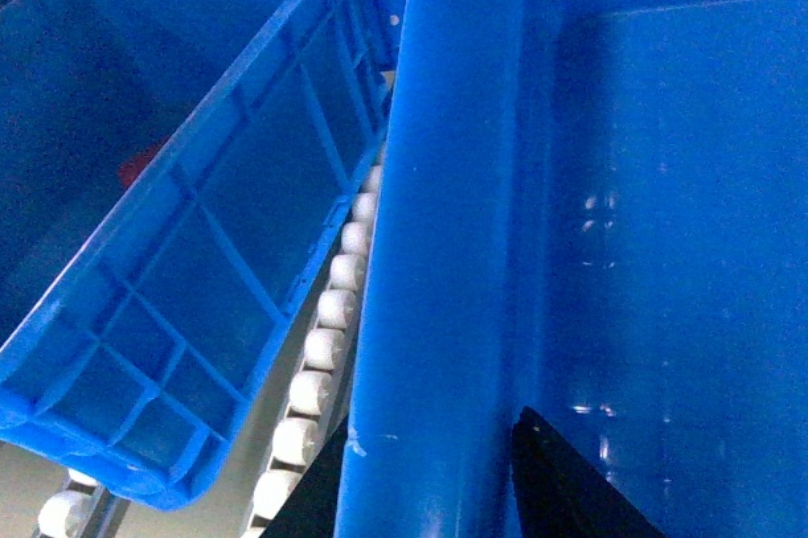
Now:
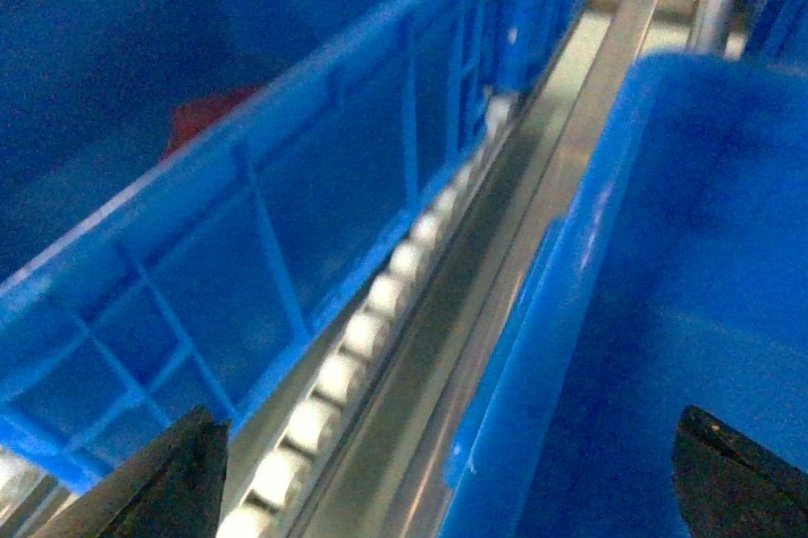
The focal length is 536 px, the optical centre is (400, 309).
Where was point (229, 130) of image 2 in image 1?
[164, 158]
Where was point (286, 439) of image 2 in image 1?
[291, 409]
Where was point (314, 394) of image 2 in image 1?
[305, 366]
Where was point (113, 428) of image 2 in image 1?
[141, 422]
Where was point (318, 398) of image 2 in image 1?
[309, 369]
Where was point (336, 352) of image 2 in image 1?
[315, 327]
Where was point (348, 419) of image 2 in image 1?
[339, 380]
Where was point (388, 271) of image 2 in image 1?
[341, 250]
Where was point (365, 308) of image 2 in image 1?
[330, 285]
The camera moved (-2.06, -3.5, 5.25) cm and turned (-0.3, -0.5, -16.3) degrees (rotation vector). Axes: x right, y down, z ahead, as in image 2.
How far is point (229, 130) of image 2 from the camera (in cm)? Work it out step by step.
Match in image 1: (164, 158)
Lens distortion: small
Without the rotation = (164, 158) rotated by (0.3, 0.5, 16.3) degrees = (221, 96)
Parallax in y = 96 - 130 = -34 px
Pixels from centre = 96 - 309 = -213 px
Depth = (focal length × move down - pixels from centre × move ahead) / parallax = (536 × (-3.5) - (-213) × 5.25) / (-34) = (-1876 - (-1118.25)) / (-34) = -757.75 / (-34) = 22.3 cm
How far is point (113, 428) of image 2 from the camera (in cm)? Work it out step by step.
Match in image 1: (141, 422)
Lens distortion: small
Without the rotation = (141, 422) rotated by (0.3, 0.5, 16.3) degrees = (126, 342)
Parallax in y = 342 - 428 = -86 px
Pixels from centre = 342 - 309 = 33 px
Depth = (focal length × move down - pixels from centre × move ahead) / parallax = (536 × (-3.5) - 33 × 5.25) / (-86) = (-1876 - 173.25) / (-86) = -2049.25 / (-86) = 23.8 cm
